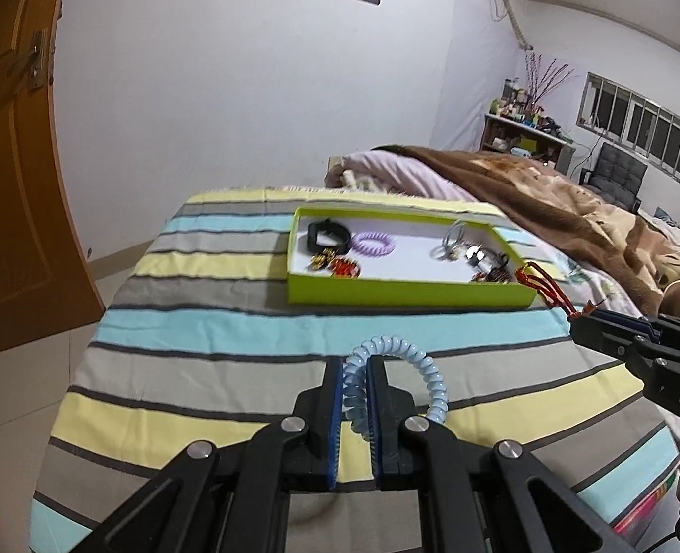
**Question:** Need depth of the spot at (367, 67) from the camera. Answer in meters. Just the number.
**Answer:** 1.29

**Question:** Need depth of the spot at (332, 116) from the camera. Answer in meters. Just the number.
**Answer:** 1.36

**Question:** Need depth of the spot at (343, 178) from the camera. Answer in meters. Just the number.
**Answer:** 0.80

